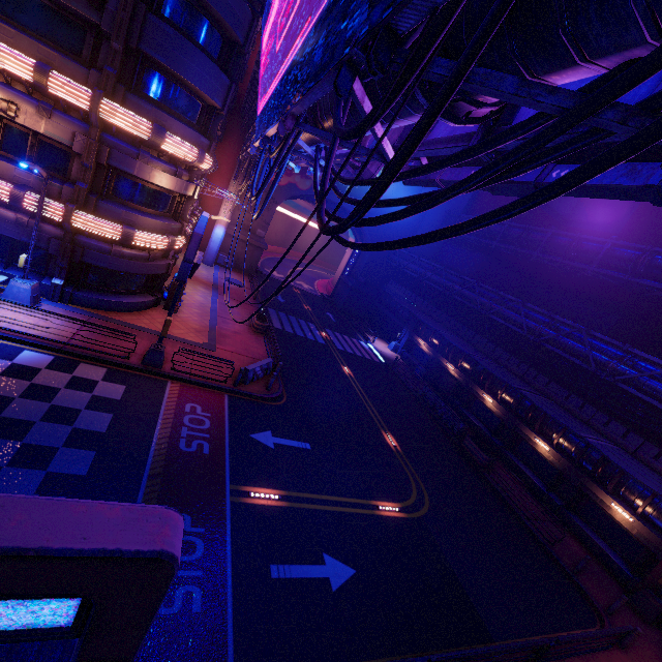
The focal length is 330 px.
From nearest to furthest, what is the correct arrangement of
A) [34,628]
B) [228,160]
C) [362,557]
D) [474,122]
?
1. [34,628]
2. [474,122]
3. [362,557]
4. [228,160]

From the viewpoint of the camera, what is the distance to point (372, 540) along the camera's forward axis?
12.1m

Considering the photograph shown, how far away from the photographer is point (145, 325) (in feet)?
58.8

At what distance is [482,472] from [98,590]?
2332 cm

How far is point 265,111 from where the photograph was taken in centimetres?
1116

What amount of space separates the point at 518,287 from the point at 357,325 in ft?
64.4

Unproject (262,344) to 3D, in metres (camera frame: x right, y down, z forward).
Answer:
(-4.72, 0.96, 22.72)

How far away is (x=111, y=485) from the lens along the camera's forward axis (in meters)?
9.51

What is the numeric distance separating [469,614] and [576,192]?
1347cm

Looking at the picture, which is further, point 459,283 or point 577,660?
point 459,283

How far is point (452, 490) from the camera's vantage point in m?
17.6

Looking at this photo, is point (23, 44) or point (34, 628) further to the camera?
point (23, 44)

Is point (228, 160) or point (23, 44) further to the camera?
point (228, 160)

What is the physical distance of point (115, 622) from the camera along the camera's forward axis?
1.64m

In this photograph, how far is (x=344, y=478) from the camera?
14516 mm

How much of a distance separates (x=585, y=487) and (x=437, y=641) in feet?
49.0

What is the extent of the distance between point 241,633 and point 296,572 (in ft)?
7.25

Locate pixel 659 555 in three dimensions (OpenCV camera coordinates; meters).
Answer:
(15.70, 10.75, 15.82)

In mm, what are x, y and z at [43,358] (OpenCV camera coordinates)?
(-11009, 1051, 12695)

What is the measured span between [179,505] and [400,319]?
33.5m

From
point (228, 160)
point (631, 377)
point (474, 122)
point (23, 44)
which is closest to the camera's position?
point (474, 122)

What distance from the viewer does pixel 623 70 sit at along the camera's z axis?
2.43 meters

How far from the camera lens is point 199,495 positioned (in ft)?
34.4
